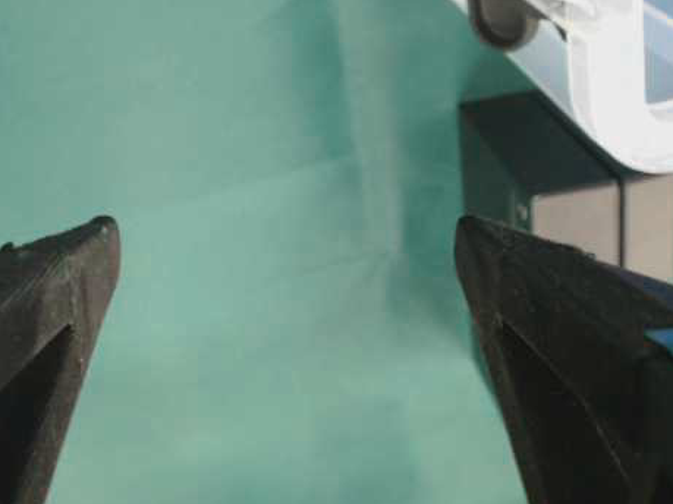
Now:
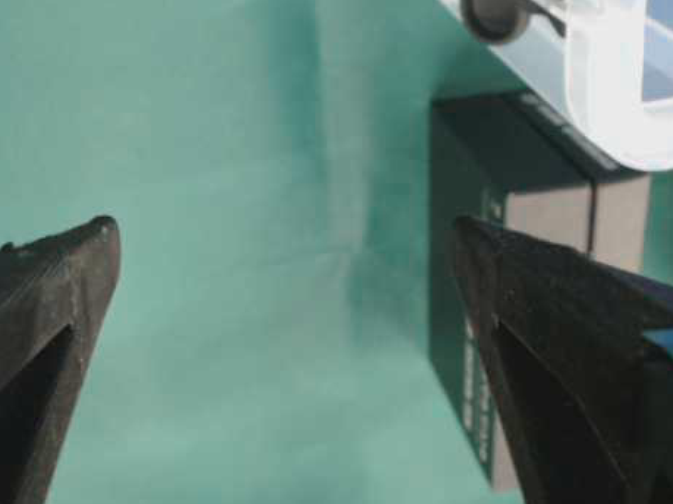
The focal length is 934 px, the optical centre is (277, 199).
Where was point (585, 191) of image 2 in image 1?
[612, 190]
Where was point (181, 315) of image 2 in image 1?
[222, 326]
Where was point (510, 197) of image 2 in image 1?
[536, 197]
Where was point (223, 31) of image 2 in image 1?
[246, 47]
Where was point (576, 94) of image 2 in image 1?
[580, 99]
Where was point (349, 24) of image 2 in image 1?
[371, 32]
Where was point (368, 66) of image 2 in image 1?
[393, 73]
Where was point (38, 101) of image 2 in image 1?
[71, 125]
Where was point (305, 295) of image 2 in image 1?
[344, 301]
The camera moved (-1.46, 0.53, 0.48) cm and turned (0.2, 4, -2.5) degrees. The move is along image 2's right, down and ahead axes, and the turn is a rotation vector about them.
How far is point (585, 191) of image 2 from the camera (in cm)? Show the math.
In image 1: (612, 190)
Lens distortion: small
Without the rotation = (612, 190) rotated by (-0.2, -4, 2.5) degrees = (540, 206)
Parallax in x = 540 - 585 = -45 px
Pixels from centre = 540 - 277 = 263 px
Depth = (focal length * move right - pixels from centre * move ahead) / parallax = (934 * (-1.46) - 263 * 0.48) / (-45) = (-1363.64 - 126.24) / (-45) = -1489.88 / (-45) = 33.1 cm
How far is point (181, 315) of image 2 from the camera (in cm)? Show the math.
In image 1: (222, 326)
Lens distortion: small
Without the rotation = (222, 326) rotated by (-0.2, -4, 2.5) degrees = (151, 326)
Parallax in x = 151 - 181 = -30 px
Pixels from centre = 151 - 277 = -126 px
Depth = (focal length * move right - pixels from centre * move ahead) / parallax = (934 * (-1.46) - (-126) * 0.48) / (-30) = (-1363.64 - (-60.48)) / (-30) = -1303.16 / (-30) = 43.4 cm
